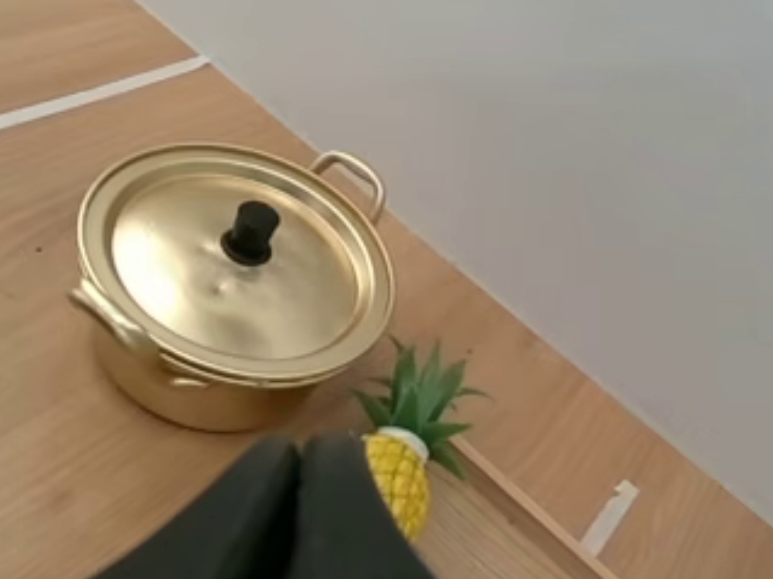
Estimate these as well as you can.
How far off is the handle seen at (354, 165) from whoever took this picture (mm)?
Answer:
~569mm
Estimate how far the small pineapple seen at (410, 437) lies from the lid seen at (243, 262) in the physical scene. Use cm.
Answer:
~12cm
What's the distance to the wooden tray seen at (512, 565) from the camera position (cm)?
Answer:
~49cm
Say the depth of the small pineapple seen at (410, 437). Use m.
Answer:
~0.47m
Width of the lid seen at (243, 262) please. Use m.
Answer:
~0.17m
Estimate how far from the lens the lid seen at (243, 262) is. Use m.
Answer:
~0.49m
